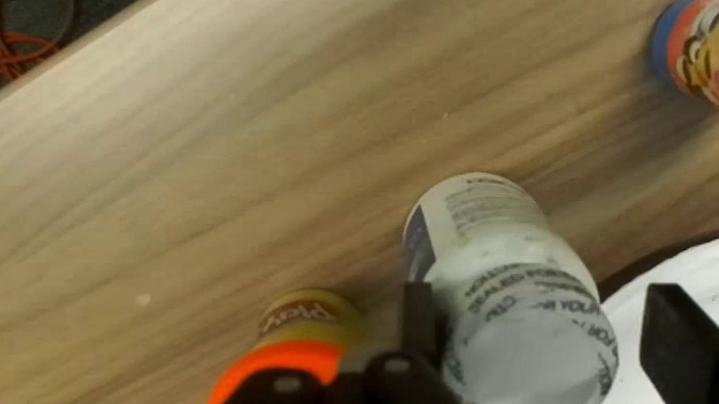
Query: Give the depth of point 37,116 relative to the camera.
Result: Roughly 21.9 cm
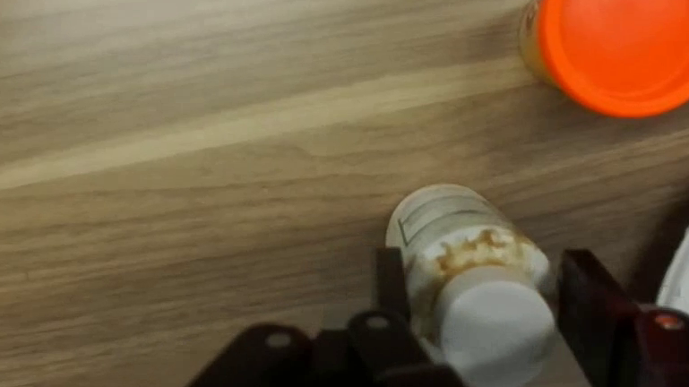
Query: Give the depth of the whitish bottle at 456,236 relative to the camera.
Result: Roughly 16.3 cm
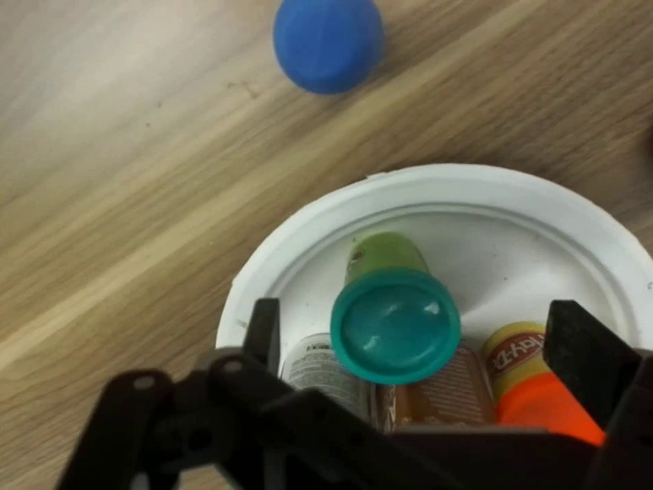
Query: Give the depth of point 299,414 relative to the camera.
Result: Roughly 9.1 cm
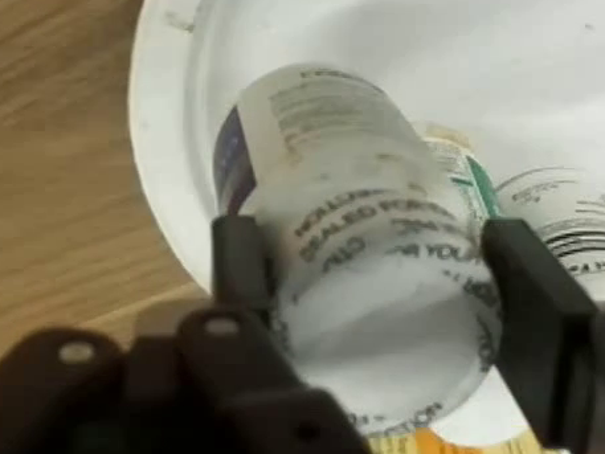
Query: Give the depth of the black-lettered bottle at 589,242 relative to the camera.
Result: Roughly 27.9 cm
